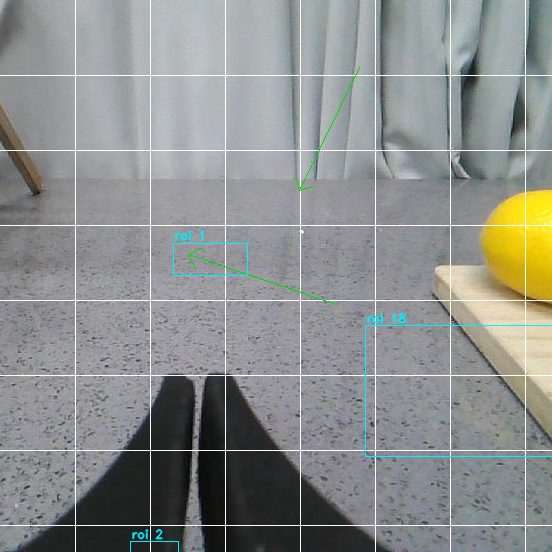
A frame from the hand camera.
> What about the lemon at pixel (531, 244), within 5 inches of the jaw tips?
no
